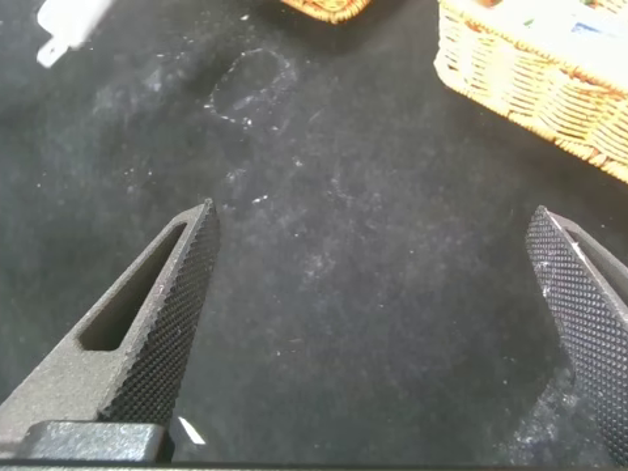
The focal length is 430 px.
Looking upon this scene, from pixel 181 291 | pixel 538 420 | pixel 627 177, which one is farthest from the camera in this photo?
pixel 627 177

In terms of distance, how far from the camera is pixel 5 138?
0.391m

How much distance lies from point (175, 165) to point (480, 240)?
8.86 inches

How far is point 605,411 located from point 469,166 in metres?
0.198

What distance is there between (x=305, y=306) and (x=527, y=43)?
185 millimetres

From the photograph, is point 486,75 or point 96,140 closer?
point 486,75

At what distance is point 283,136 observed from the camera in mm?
309

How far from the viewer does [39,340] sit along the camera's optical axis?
0.301 meters

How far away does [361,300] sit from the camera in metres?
0.247

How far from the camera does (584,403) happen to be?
0.196 meters

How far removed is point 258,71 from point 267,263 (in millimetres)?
163

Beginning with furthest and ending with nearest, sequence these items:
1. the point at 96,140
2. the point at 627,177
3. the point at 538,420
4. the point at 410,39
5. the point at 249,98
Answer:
1. the point at 96,140
2. the point at 249,98
3. the point at 410,39
4. the point at 627,177
5. the point at 538,420

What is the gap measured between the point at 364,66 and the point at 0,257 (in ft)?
1.027

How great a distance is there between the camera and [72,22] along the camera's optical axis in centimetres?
42.6

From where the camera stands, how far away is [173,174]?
32.4 cm

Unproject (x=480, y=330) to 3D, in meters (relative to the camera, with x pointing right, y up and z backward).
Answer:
(0.090, -0.051, -0.222)

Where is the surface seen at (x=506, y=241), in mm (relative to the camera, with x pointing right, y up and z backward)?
(110, -3, -236)

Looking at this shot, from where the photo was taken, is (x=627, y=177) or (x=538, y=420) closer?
(x=538, y=420)

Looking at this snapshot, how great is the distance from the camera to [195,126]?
337 mm

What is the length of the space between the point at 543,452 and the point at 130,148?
0.344m

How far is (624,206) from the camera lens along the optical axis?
22.5cm

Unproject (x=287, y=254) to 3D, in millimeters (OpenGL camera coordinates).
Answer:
(-17, -12, -272)

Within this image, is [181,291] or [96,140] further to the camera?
[96,140]
